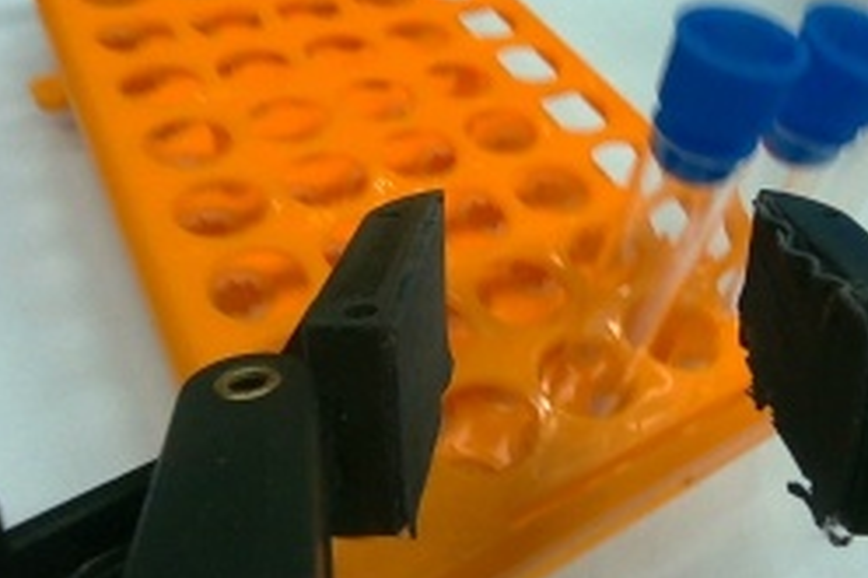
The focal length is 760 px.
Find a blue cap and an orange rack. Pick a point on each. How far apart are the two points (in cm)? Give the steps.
Blue cap: at (736, 61), depth ≈ 8.9 cm
Orange rack: at (313, 71), depth ≈ 19.2 cm
Gap across the image ≈ 8.1 cm
Depth gap = 19.2 - 8.9 = 10.3 cm
Distance = √(gap across the image² + depth gap²) = √(8.1² + 10.3²) = 13.1 cm
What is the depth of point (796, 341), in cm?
8.6
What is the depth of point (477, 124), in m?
0.189
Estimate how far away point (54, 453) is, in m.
0.164
